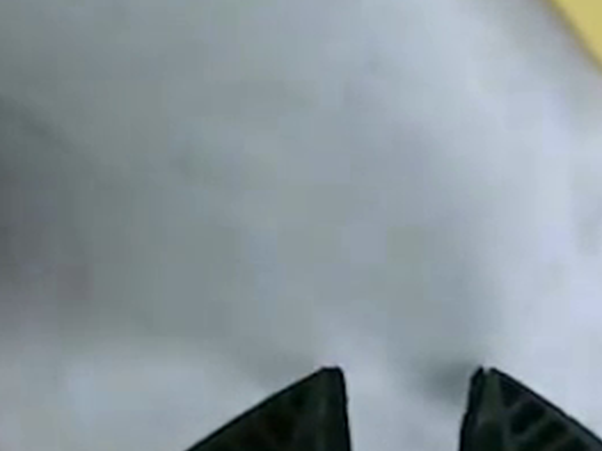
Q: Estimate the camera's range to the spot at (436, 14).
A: Approx. 0.106 meters
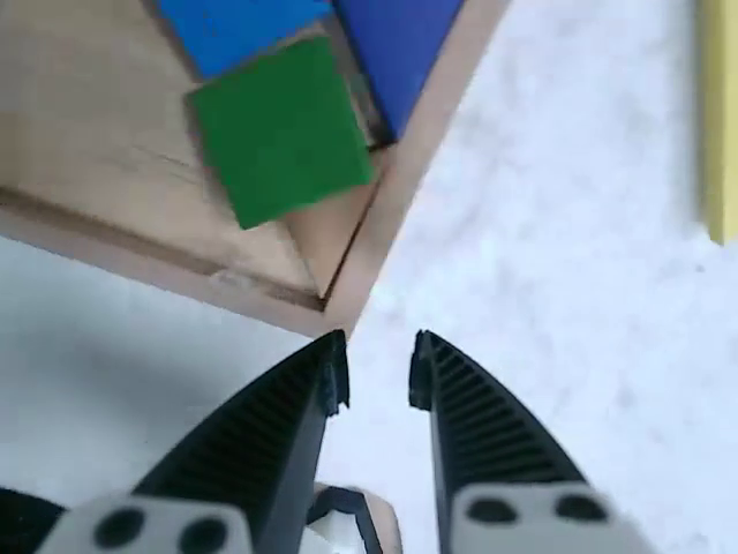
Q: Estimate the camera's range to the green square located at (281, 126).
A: Approx. 0.124 meters
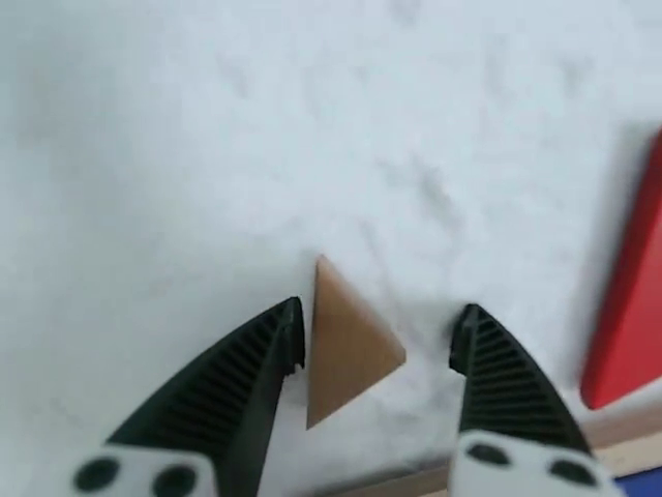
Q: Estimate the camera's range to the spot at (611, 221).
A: Approx. 0.117 meters
